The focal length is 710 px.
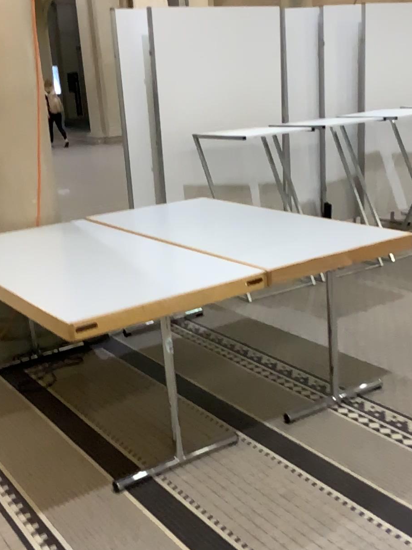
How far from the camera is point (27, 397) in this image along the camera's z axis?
140 inches

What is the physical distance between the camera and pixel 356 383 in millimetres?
3453

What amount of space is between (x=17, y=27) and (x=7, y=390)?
6.23 ft

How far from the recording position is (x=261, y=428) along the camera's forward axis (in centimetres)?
306

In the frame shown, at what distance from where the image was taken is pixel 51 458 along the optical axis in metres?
2.95

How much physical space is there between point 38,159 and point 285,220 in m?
1.42

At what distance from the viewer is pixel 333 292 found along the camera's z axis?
15.7ft

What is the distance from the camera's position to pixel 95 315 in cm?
242

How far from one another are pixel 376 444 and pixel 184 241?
1.25m

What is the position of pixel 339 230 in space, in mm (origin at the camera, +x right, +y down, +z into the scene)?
(652, -213, 3486)

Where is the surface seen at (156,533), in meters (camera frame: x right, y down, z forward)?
(-0.17, 0.88, 2.40)

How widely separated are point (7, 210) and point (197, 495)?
2103 mm

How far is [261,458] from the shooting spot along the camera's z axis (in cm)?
283

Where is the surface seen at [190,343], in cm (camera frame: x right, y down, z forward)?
(-9, 39, 405)

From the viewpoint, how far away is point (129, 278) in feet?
9.15

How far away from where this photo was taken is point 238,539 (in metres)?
2.34

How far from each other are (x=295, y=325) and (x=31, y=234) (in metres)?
1.61
